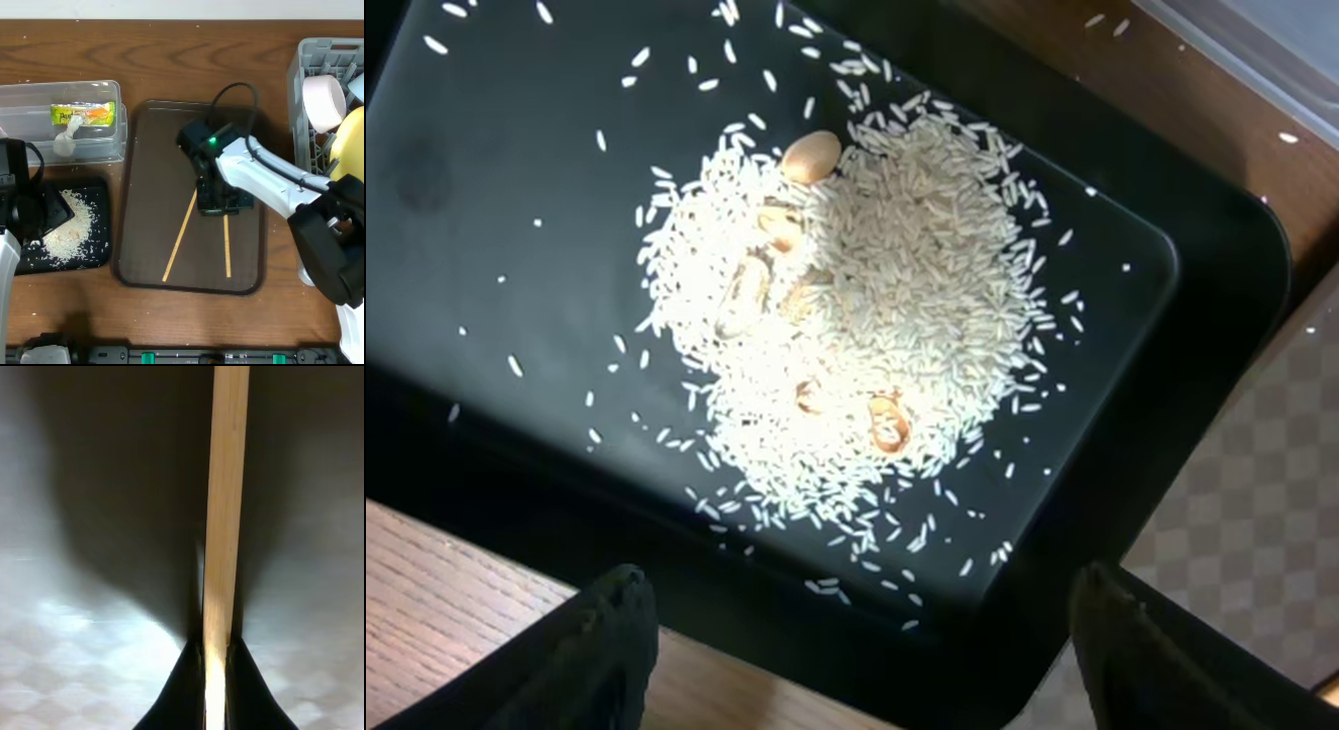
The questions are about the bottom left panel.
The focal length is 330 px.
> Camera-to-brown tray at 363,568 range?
83 mm
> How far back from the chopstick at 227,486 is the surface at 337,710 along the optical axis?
46 mm
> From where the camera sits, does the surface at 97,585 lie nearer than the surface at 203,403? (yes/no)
no
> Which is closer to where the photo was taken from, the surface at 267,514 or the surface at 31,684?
the surface at 267,514
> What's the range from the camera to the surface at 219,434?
65 mm
